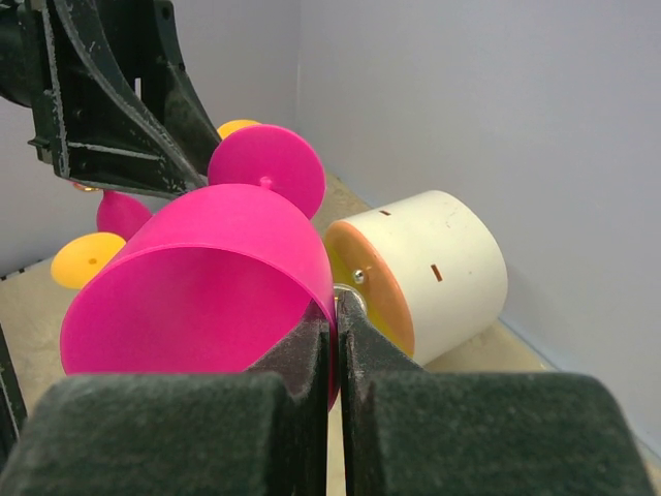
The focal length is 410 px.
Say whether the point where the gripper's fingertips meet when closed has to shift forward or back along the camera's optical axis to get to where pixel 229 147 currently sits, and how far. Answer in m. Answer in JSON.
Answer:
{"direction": "forward", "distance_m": 0.097}

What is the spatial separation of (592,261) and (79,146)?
24.45 inches

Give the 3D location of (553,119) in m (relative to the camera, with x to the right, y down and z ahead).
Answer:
(0.284, -0.176, 0.529)

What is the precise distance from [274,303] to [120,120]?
0.459 ft

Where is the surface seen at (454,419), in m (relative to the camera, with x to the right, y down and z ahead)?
(0.009, 0.013, 0.032)

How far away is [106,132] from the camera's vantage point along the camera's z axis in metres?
0.228

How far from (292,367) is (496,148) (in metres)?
0.616

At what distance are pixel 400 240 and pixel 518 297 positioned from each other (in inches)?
12.84

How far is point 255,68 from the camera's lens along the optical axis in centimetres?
84.0

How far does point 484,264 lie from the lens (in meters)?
0.526

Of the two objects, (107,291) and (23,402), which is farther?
(23,402)

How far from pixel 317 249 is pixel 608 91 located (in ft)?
1.616

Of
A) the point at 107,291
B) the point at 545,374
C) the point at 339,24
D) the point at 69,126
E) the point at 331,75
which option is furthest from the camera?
the point at 331,75

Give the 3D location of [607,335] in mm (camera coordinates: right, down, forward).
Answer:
(408, 123, 604)

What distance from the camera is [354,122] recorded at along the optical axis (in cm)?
84.4

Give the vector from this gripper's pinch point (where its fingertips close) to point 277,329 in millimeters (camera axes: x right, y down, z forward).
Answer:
(-24, 16, 23)

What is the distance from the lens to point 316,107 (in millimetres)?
925

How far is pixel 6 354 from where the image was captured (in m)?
0.641

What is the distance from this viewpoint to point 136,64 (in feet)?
0.838

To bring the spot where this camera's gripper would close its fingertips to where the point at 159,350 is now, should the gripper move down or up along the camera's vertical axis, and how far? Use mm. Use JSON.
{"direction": "down", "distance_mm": 21}

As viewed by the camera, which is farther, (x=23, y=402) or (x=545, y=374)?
(x=23, y=402)

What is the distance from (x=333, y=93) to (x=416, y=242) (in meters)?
0.485

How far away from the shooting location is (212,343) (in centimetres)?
16.7

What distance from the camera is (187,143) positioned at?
27.2 centimetres

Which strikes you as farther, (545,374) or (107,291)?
(107,291)

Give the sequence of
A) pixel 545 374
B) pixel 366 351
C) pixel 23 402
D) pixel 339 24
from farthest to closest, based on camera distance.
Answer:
pixel 339 24
pixel 23 402
pixel 366 351
pixel 545 374

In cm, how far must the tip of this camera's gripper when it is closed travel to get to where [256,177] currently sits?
13.5
